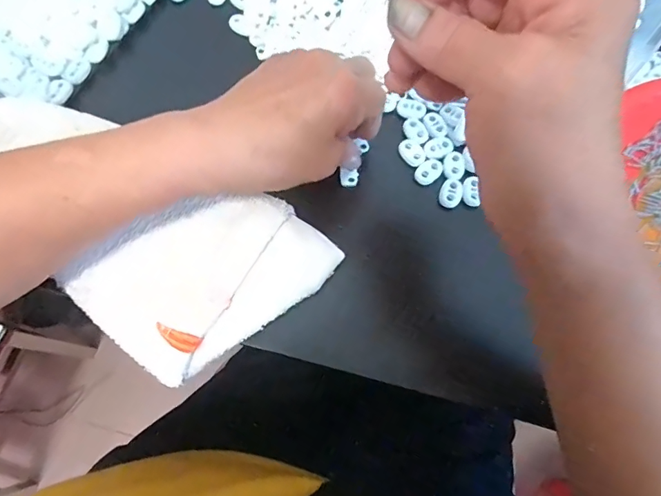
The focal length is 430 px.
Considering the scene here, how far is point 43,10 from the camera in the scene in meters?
0.339

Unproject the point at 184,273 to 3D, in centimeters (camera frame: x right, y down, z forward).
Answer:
(-9.0, 1.6, 26.7)

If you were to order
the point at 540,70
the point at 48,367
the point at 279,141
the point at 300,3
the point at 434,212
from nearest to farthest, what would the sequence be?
the point at 540,70 → the point at 279,141 → the point at 434,212 → the point at 300,3 → the point at 48,367

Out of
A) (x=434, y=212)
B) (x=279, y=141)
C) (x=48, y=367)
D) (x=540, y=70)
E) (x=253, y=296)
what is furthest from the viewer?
(x=48, y=367)

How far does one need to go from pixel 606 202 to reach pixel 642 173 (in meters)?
0.215

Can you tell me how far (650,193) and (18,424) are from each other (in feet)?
3.618

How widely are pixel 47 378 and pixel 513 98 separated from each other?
3.440 ft

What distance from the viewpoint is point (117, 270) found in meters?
0.275

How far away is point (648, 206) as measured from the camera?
1.024ft

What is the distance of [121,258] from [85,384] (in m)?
0.829

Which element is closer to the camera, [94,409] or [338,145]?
[338,145]

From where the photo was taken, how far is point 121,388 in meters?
0.972

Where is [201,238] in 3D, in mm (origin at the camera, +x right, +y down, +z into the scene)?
(-81, -6, 271)

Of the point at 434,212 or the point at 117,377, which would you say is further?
the point at 117,377

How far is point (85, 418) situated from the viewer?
3.076 ft

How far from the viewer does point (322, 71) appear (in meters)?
0.231

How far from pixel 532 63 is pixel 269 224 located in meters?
0.179

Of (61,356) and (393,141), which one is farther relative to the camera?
(61,356)

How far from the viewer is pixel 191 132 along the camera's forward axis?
0.731ft

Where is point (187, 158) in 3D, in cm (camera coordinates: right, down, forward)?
(-7.2, -4.5, 21.9)

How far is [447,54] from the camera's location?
6.50 inches

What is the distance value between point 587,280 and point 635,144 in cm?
23.4

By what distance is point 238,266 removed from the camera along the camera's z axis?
27.2 cm
